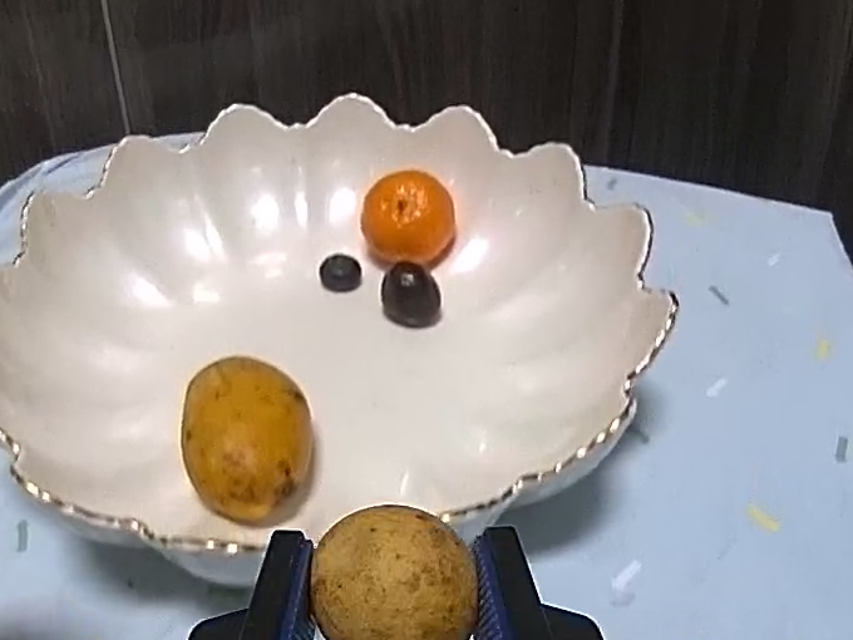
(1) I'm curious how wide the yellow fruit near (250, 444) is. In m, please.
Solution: 0.047 metres.
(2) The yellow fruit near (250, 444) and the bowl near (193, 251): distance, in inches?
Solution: 6.3 inches.
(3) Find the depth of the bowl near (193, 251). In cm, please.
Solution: 38.8 centimetres.
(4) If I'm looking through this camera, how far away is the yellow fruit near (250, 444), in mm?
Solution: 262 millimetres.
